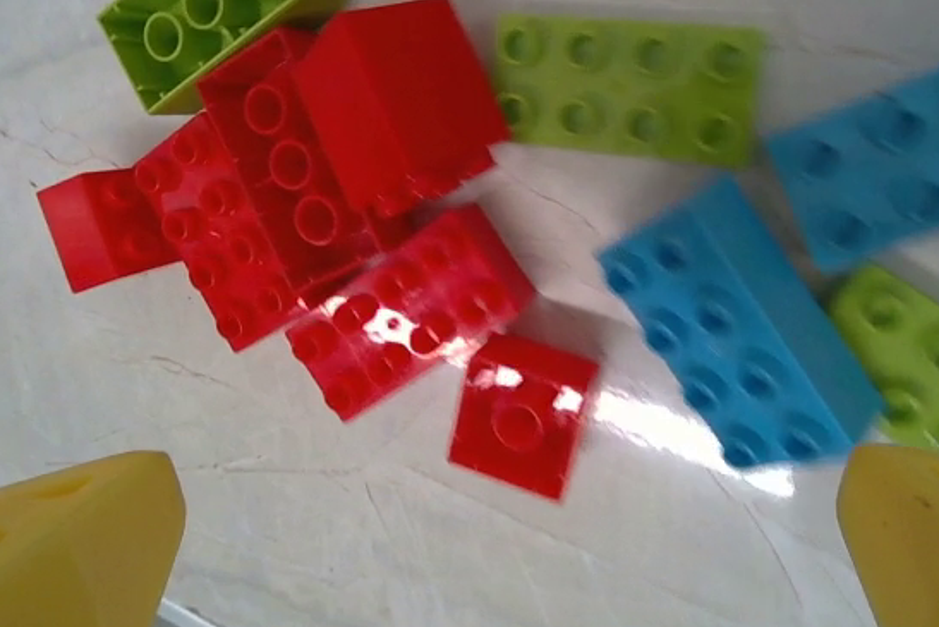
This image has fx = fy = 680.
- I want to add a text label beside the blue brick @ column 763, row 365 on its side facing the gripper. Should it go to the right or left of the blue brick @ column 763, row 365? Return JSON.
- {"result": "left"}
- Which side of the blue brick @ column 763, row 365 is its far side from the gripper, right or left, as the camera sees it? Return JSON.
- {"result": "right"}
